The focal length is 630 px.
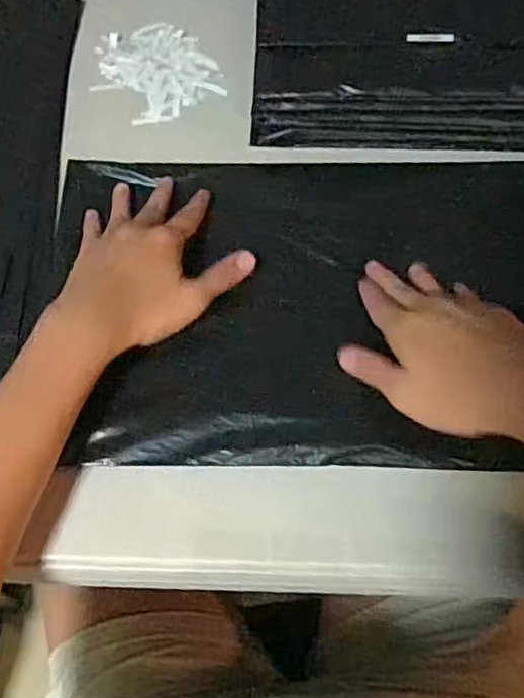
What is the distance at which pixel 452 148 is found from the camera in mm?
563

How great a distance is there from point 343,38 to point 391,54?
43 millimetres

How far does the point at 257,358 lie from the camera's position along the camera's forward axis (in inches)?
17.65

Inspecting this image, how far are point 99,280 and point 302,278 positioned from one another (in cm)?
15.4

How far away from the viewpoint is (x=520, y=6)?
0.543m

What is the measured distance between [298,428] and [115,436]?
0.121 m

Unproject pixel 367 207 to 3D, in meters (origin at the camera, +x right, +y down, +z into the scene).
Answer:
(0.087, -0.118, 0.528)

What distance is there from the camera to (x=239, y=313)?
0.463 metres

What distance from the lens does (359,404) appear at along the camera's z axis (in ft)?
1.391

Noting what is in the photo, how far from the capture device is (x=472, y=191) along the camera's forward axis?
20.77 inches

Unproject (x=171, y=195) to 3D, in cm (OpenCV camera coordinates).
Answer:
(-7.6, -12.7, 52.1)

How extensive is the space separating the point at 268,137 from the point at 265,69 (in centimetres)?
6.3

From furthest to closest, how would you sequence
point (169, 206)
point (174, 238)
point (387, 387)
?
1. point (169, 206)
2. point (174, 238)
3. point (387, 387)

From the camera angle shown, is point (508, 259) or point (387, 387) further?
point (508, 259)

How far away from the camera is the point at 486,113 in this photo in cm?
54.3

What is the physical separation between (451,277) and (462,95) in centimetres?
17.4

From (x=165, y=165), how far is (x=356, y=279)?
205mm

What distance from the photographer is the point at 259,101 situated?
0.552m

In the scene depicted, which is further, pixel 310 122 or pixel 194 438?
pixel 310 122

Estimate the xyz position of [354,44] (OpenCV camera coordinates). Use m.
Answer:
(0.080, -0.263, 0.546)

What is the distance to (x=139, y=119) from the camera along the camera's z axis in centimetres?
58.3

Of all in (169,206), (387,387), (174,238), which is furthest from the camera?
(169,206)

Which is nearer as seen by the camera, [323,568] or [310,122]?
[323,568]
